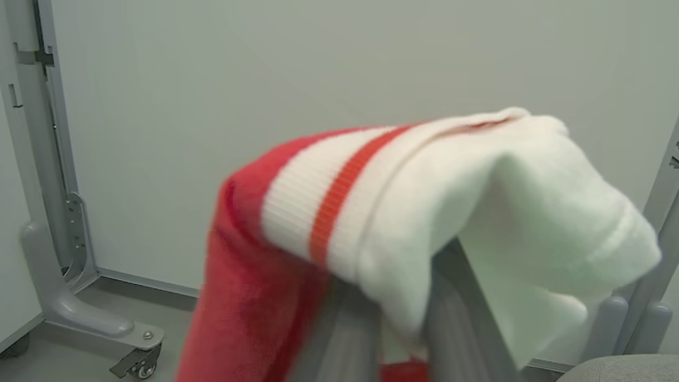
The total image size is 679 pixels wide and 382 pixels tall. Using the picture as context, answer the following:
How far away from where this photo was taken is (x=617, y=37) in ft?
1.541

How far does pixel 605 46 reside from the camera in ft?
1.570

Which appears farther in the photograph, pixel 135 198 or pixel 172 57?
pixel 135 198

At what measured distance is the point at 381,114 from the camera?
0.593 metres

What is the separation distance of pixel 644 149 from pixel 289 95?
51.9 centimetres

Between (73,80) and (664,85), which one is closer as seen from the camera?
(664,85)

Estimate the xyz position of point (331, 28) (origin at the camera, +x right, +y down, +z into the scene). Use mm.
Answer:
(-11, -227, 557)

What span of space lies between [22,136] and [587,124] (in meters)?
0.821

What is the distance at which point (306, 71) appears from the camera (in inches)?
23.38

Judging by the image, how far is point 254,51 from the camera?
0.600 metres

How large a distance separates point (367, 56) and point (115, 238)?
23.73 inches

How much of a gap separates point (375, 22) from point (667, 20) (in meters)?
0.378

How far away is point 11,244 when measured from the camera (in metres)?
0.665

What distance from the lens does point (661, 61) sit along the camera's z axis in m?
0.468

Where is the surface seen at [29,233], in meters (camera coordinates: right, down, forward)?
(-0.476, 0.065, 0.679)

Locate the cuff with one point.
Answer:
[489, 190]

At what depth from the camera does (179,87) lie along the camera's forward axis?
660 millimetres
